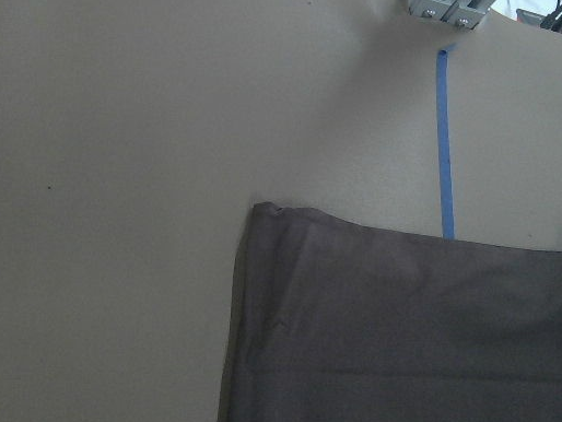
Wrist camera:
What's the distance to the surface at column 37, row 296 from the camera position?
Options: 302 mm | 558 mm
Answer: 302 mm
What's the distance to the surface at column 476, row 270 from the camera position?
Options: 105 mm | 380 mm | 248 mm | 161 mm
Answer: 380 mm
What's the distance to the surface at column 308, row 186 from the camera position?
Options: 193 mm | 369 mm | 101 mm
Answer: 369 mm
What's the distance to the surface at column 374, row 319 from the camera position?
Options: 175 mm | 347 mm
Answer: 347 mm
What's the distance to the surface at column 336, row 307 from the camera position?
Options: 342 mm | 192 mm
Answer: 342 mm
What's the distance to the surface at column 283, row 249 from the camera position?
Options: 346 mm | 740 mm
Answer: 346 mm
